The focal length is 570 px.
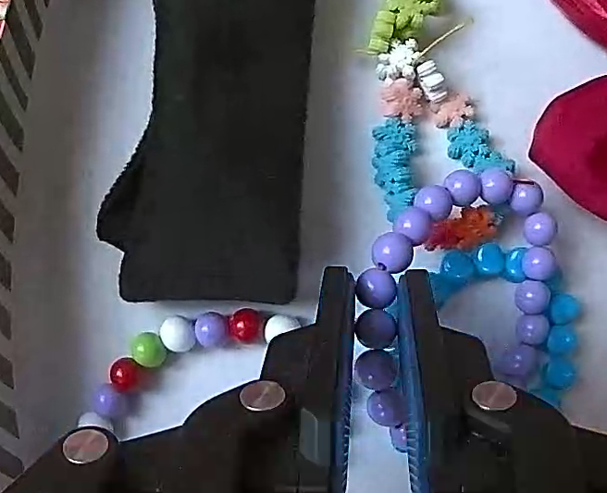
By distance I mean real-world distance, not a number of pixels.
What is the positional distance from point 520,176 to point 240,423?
0.12 metres

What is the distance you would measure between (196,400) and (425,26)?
13.2 cm

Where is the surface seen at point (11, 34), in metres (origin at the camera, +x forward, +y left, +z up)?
(0.134, 0.082, 0.054)

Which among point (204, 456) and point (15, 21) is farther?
point (15, 21)

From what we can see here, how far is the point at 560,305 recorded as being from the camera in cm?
14.6

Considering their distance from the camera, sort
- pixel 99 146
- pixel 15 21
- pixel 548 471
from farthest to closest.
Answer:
pixel 99 146 → pixel 15 21 → pixel 548 471

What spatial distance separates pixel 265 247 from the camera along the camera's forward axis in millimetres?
134

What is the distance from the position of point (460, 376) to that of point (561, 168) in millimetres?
84

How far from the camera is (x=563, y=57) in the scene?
0.17 meters

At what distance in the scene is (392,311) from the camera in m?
0.14

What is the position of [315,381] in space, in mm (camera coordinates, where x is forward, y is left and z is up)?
(88, -2, -21)

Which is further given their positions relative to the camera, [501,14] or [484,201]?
[501,14]

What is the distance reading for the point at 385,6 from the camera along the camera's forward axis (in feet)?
0.51

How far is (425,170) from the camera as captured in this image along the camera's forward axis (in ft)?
0.53

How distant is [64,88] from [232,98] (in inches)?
2.42

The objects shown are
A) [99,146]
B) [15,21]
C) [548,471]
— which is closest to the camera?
[548,471]

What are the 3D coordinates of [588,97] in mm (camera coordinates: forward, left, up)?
(147, -82, 42)

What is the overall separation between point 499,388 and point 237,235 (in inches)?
2.81

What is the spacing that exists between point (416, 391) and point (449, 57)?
11.9cm

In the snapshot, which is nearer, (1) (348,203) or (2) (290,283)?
(2) (290,283)

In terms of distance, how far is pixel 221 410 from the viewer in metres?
0.08

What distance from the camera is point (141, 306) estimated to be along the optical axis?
15.2 cm

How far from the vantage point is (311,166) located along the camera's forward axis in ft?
0.53
